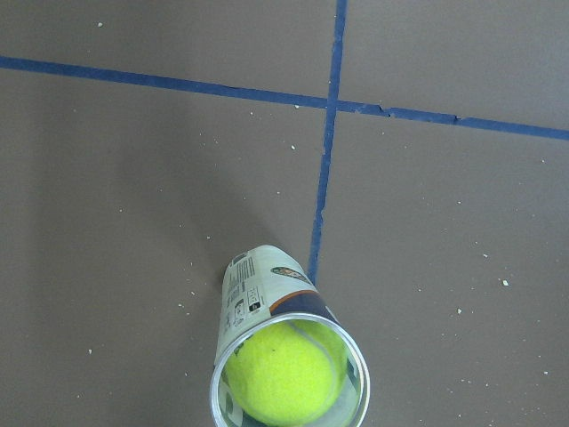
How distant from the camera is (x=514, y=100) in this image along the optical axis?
0.410 metres

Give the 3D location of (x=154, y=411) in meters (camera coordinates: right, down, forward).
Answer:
(-0.126, 0.188, 0.397)

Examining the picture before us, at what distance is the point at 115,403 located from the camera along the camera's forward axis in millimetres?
391

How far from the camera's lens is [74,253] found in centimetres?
37.2

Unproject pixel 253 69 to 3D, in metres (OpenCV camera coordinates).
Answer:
(-0.028, -0.132, 0.375)

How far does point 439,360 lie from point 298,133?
274mm

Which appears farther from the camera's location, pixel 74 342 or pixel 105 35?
pixel 74 342

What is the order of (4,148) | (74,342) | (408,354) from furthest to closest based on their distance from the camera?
(408,354) > (74,342) > (4,148)

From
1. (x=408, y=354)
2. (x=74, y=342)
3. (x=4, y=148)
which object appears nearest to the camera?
(x=4, y=148)

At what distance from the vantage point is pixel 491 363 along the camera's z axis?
437 mm

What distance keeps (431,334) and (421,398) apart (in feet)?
0.231

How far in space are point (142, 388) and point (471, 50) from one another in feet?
1.483

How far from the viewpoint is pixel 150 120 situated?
369 mm

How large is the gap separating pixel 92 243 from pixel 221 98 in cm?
17.5

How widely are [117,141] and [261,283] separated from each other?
204 millimetres

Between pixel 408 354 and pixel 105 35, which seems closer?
pixel 105 35

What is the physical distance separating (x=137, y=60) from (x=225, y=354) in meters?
0.274

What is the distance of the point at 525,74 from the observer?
0.408 metres

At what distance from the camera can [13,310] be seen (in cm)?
37.0

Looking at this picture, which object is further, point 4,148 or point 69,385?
point 69,385

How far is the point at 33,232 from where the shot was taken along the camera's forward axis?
36.6 cm

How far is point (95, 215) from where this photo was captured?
1.217ft

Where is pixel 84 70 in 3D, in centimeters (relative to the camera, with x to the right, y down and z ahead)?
(-17.4, -12.6, 35.7)
